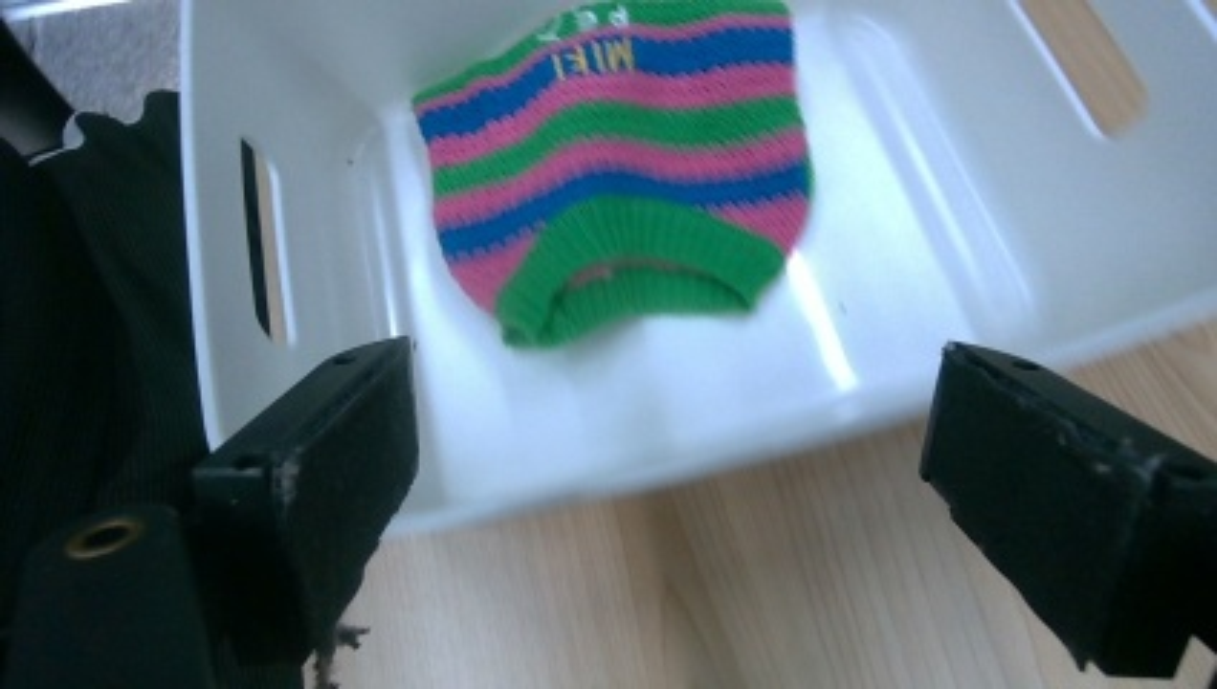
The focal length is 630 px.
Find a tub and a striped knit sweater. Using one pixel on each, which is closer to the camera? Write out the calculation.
Tub: pixel (919, 216), depth ≈ 25.5 cm
Striped knit sweater: pixel (624, 153), depth ≈ 23.0 cm
Depths: 23.0 < 25.5
Closer: striped knit sweater
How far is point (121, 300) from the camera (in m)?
0.270
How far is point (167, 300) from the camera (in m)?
0.271
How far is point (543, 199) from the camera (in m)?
0.223
